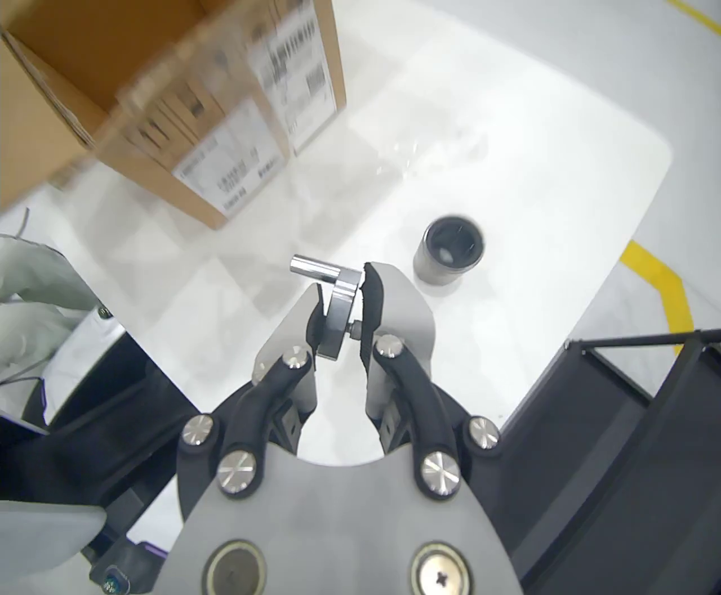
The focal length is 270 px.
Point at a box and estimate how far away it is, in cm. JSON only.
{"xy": [168, 101], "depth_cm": 18.5}
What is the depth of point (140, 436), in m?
0.54
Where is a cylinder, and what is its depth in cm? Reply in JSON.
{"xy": [448, 248], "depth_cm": 25.5}
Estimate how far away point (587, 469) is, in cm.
67.3
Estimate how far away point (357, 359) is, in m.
0.29
